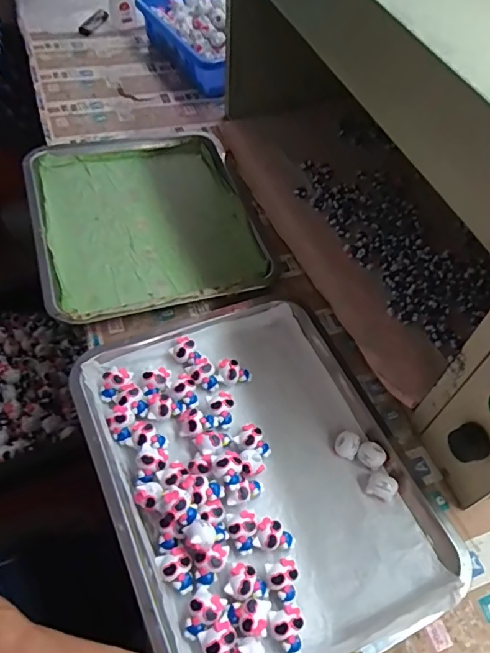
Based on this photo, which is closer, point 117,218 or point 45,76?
point 117,218

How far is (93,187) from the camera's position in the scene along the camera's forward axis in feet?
2.22

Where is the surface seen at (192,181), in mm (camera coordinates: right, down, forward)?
(-71, -196, 690)

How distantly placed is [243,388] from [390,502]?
0.18 m

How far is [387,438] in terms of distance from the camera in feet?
1.53

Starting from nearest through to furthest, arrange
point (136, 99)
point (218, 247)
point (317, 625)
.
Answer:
point (317, 625), point (218, 247), point (136, 99)

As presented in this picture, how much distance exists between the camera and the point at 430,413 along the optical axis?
0.43m

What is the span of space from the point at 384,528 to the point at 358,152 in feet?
1.82

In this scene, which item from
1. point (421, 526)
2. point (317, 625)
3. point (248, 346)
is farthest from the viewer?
point (248, 346)

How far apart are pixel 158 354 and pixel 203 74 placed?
1.715 feet

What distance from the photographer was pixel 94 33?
963 mm

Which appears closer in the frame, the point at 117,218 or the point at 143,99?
the point at 117,218

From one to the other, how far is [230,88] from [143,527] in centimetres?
65.3

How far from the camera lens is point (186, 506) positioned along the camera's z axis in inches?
14.69

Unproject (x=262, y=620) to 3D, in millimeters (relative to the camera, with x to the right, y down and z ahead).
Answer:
(13, 223, 343)

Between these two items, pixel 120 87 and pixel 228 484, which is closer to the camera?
pixel 228 484

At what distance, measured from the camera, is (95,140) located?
73.4 cm

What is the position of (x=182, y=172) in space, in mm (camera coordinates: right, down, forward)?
(-86, -214, 710)

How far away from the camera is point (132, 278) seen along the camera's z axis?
0.58m

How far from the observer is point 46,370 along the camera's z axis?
2.267 ft

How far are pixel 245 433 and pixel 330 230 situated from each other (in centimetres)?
30.7

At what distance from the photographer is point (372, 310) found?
539mm

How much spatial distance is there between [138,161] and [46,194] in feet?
0.46
